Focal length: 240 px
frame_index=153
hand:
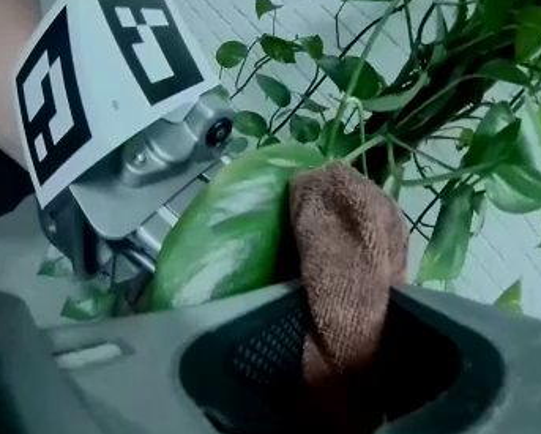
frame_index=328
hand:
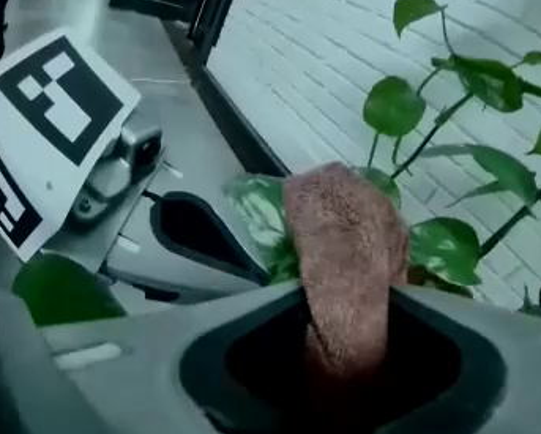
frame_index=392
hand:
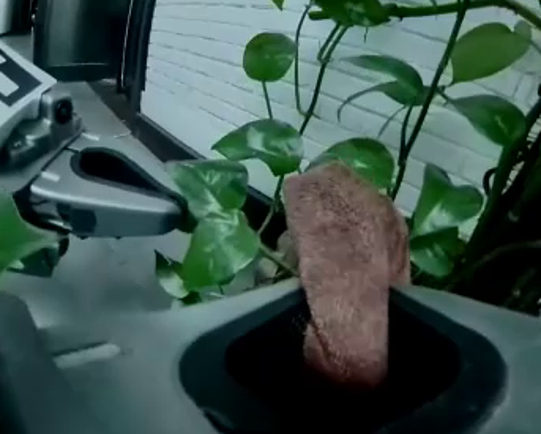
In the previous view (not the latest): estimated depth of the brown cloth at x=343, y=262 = 8.7 cm
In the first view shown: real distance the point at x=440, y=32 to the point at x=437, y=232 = 22.3 cm
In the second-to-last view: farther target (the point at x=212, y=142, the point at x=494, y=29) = the point at x=212, y=142
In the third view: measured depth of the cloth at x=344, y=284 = 8.3 cm
